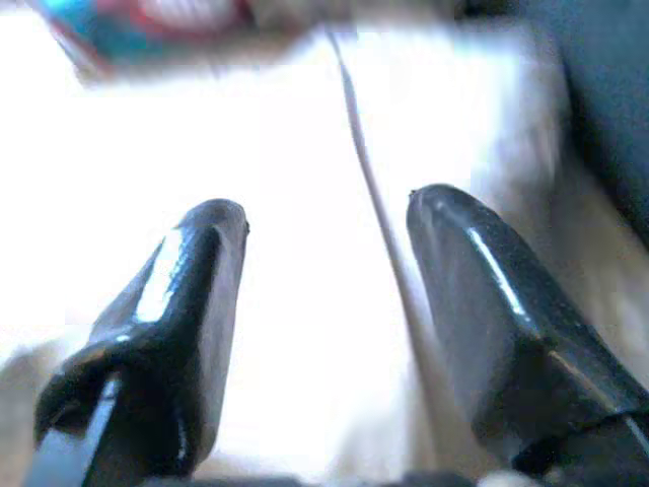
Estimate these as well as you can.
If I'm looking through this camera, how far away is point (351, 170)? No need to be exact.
The camera is 327 mm from point (351, 170).

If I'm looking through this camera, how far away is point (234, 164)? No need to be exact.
The camera is 376 mm from point (234, 164).

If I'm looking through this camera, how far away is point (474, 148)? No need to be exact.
The camera is 331 mm from point (474, 148).

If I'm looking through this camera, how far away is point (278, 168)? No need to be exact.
The camera is 356 mm from point (278, 168).

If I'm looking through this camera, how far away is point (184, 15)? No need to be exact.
The camera is 522 mm from point (184, 15).

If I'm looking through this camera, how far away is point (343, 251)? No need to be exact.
The camera is 270 mm from point (343, 251).

